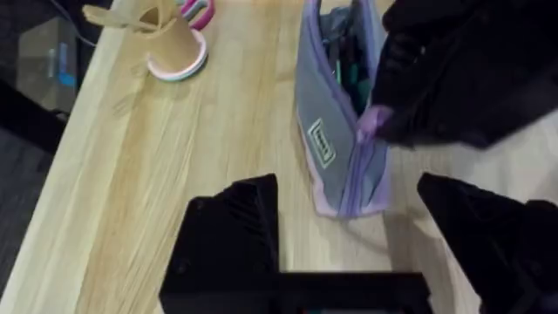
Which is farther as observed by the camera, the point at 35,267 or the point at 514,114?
the point at 35,267

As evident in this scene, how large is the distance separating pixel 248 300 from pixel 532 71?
0.415 ft

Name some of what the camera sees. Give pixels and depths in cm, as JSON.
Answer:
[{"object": "bag", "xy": [336, 122], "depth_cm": 25.5}, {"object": "paper cup", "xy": [170, 44], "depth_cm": 36.4}]

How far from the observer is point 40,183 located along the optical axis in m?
1.43

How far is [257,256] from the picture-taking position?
0.12 meters

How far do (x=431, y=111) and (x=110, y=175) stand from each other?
0.35 meters

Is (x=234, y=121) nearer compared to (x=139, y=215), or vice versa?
(x=139, y=215)

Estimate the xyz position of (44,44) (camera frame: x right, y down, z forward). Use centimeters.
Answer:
(-120.9, -60.4, 165.1)

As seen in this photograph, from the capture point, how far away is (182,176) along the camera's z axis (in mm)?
353

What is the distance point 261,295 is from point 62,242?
1.089 ft

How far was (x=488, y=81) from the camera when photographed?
0.12 meters

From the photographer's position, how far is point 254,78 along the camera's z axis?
15.44 inches

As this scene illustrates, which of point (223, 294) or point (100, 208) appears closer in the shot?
point (223, 294)

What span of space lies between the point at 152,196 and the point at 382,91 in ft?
0.88

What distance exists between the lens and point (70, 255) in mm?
335

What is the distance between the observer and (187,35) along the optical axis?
14.81 inches

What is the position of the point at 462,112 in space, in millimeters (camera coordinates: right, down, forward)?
(78, -20, 133)

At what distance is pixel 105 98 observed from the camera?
0.42 meters
